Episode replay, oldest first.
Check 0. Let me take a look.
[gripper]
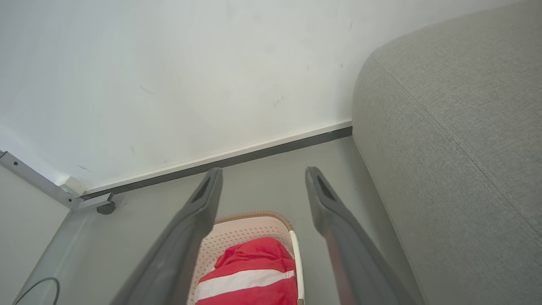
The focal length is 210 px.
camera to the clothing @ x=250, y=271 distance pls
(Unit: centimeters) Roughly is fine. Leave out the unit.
40
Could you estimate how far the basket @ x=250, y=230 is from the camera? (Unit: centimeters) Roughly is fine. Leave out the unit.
46
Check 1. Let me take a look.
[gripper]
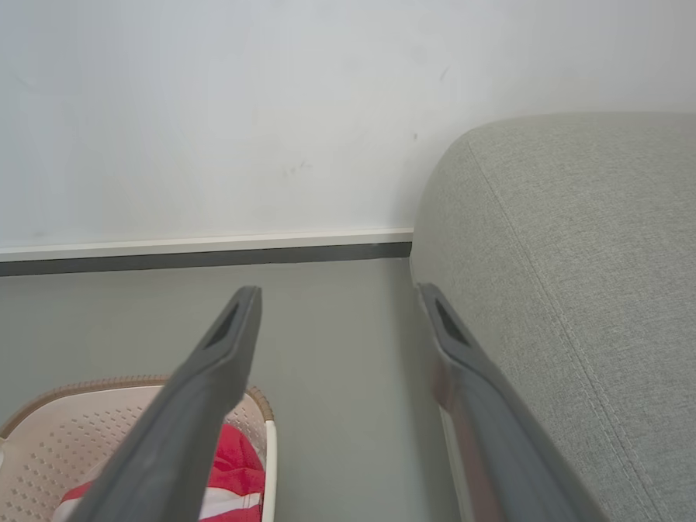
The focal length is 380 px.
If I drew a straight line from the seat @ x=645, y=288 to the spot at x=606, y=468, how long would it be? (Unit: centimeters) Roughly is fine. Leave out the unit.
12
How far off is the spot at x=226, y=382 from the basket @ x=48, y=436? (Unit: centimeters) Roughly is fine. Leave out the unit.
47
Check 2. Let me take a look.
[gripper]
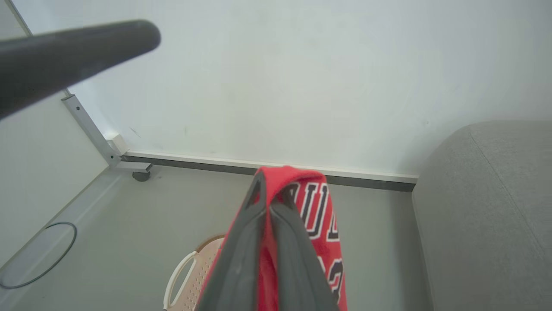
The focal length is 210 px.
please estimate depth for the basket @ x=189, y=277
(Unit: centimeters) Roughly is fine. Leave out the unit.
42
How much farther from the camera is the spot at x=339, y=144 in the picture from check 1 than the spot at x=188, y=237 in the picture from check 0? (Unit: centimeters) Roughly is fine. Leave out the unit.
50
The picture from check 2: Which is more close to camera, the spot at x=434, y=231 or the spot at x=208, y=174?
spot at x=434, y=231
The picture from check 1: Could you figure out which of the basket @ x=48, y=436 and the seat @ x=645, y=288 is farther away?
basket
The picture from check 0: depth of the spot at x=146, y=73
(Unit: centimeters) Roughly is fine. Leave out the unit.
54
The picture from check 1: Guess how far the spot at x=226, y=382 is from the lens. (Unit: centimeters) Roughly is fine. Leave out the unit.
8
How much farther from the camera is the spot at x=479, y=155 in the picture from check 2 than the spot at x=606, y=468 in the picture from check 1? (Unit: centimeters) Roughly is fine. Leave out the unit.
13
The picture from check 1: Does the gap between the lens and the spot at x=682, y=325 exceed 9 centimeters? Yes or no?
Yes.
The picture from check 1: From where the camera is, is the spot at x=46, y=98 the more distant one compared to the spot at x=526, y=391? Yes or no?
Yes.
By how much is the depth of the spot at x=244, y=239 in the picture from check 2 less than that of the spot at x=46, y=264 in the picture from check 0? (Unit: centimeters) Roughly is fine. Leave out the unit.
59
